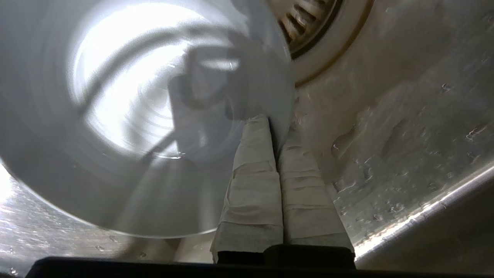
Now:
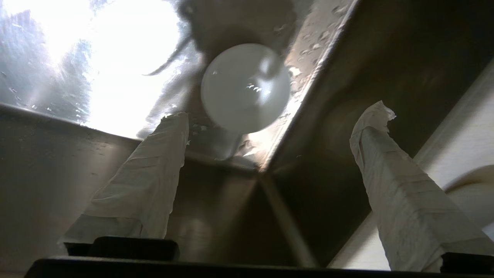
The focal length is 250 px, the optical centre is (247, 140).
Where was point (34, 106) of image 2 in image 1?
out of view
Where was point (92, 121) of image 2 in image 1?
out of view
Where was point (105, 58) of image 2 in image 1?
out of view
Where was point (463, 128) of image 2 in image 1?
out of view
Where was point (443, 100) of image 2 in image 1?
out of view
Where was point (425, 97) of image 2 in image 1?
out of view
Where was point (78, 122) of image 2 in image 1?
out of view
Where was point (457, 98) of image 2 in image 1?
out of view
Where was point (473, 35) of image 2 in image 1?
out of view
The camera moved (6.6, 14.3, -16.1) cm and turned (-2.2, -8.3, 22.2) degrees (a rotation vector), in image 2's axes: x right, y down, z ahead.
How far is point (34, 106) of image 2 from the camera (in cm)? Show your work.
Match in image 1: out of view, so can't triangulate
Depth by eye ≈ 31.7 cm
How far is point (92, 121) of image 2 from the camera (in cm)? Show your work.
Match in image 1: out of view, so can't triangulate
Depth by eye ≈ 34.0 cm
